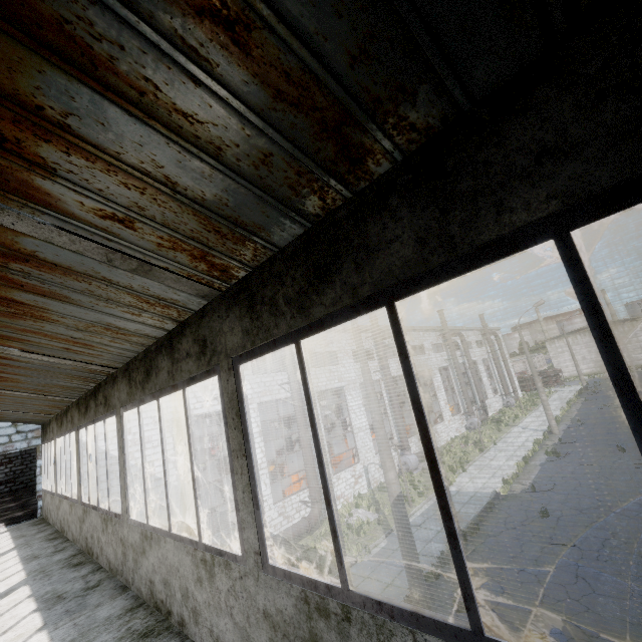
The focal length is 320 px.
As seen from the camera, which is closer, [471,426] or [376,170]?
[376,170]

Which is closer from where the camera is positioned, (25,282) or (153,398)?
(25,282)

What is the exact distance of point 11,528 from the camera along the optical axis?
9.76 m

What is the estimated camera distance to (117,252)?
2219 mm

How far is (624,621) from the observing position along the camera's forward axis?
7.63 metres

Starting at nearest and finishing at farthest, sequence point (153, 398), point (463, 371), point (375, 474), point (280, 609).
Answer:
point (280, 609) < point (153, 398) < point (375, 474) < point (463, 371)

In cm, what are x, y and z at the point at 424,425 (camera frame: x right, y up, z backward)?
(47, -47, -144)

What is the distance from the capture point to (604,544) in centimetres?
1061

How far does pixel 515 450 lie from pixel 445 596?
16.6 m

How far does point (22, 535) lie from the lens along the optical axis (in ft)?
28.0

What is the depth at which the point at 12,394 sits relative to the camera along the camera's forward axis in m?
6.61

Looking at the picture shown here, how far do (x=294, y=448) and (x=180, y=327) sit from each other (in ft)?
131

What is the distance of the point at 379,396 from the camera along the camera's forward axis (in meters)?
26.6

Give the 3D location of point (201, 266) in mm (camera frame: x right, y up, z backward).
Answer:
(-893, 407, -2393)

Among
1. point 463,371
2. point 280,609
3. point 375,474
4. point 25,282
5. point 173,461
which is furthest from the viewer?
point 463,371

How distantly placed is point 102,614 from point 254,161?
5.20 metres

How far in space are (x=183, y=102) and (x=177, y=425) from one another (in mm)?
34754

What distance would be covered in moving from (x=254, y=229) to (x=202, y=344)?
1.38 metres

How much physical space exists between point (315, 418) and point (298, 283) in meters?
0.84

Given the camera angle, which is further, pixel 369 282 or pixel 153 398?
pixel 153 398

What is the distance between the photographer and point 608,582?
29.3ft

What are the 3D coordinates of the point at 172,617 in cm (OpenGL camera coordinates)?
(-152, -303, -328)

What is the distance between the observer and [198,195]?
178 centimetres
